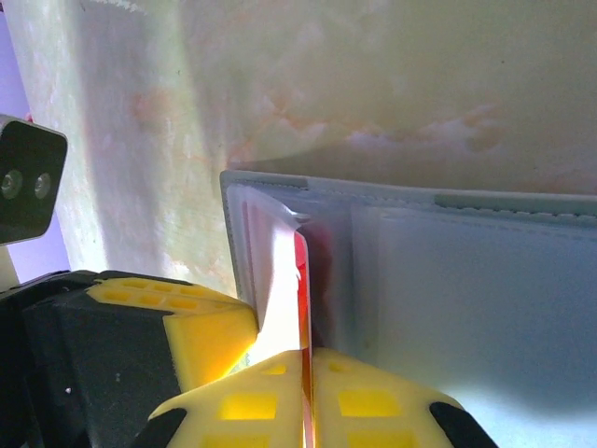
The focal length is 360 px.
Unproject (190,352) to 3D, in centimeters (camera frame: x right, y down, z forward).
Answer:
(-3.8, 4.4, 12.4)

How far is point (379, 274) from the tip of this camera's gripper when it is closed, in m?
0.031

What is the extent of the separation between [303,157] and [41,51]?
0.367m

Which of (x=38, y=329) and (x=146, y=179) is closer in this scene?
(x=38, y=329)

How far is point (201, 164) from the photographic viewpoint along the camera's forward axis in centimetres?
17.0

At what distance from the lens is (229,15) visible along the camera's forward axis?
13.0cm

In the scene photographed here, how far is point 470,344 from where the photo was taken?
84 mm

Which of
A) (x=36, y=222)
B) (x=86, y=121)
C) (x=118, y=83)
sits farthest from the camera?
(x=86, y=121)

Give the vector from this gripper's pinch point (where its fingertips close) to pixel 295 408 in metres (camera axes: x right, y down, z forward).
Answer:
(-0.003, -0.004, -0.030)

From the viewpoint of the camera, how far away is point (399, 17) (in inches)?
3.35

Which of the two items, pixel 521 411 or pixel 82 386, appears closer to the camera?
pixel 521 411

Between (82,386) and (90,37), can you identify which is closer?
(82,386)

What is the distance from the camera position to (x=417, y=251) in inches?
3.52

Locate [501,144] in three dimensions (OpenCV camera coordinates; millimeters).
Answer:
(42, -17, 76)

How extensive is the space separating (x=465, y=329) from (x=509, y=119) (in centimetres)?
4.7

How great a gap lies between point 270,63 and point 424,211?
0.072 meters

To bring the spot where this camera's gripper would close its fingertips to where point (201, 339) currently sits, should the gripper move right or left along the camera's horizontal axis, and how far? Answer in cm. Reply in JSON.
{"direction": "left", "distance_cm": 3.7}

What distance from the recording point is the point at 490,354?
8.1 centimetres

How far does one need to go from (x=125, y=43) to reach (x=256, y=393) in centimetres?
20.9

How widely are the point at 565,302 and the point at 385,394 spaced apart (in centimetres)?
3.9

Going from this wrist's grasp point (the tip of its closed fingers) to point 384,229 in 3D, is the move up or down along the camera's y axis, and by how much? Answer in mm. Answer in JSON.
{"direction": "up", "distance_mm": 35}

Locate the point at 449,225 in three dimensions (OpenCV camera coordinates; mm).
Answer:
(34, 0, 83)

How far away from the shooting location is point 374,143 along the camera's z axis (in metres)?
0.098

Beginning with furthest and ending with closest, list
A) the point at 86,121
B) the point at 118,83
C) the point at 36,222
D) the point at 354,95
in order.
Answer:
the point at 86,121 → the point at 118,83 → the point at 36,222 → the point at 354,95

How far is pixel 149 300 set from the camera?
13.6 centimetres

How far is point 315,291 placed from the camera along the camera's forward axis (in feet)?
0.335

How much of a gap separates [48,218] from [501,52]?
0.167 m
